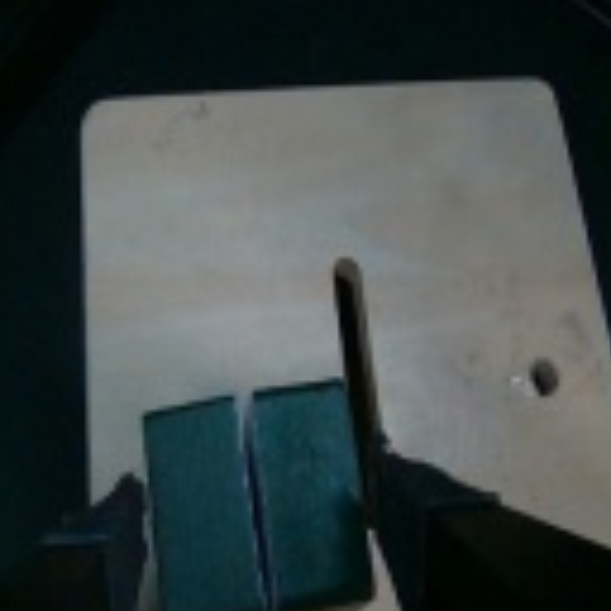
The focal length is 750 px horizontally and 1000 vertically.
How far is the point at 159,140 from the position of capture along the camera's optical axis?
0.221 metres

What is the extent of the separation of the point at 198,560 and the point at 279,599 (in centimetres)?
1.8

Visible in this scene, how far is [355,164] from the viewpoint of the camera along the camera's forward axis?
228 mm

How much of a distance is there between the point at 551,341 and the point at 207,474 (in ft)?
0.367

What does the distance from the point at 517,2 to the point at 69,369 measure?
0.267 metres

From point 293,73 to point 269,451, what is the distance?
23.8 cm

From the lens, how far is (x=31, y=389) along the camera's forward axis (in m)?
0.309

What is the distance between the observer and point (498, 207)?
230 millimetres

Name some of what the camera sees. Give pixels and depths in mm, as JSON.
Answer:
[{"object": "thin dark stick", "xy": [355, 355], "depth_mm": 215}, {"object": "pale wooden cutting board", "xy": [350, 250], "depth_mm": 219}]

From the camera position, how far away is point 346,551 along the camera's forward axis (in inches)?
6.18

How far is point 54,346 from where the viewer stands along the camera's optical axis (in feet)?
1.037

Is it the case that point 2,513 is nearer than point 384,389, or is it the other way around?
point 384,389

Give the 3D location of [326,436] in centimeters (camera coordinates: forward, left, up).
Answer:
(16.4, -0.4, -2.2)

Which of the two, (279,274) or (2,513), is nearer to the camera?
(279,274)

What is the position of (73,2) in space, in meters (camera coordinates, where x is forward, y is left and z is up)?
(0.355, 0.110, 0.108)

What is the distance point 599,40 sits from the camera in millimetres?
404

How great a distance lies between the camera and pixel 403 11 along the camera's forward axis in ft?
1.288

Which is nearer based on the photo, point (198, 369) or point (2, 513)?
point (198, 369)
